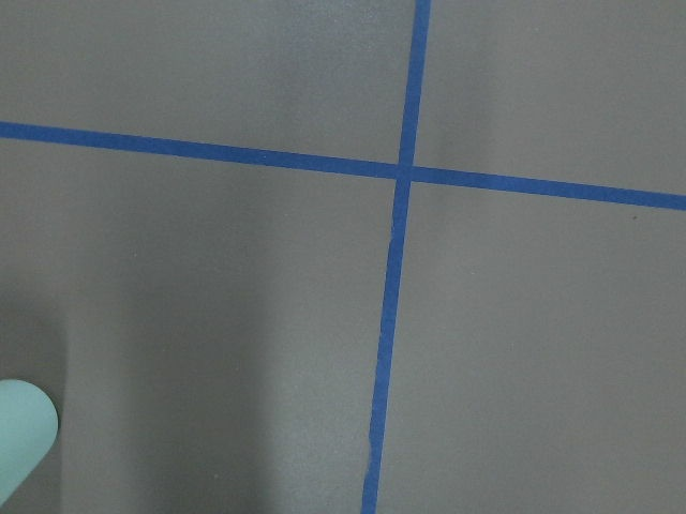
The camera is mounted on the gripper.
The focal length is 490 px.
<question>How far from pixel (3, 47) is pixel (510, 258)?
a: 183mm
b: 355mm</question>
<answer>b</answer>
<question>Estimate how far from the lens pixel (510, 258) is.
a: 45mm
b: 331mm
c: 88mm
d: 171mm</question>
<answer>b</answer>
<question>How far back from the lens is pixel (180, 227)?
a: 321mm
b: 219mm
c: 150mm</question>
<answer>a</answer>
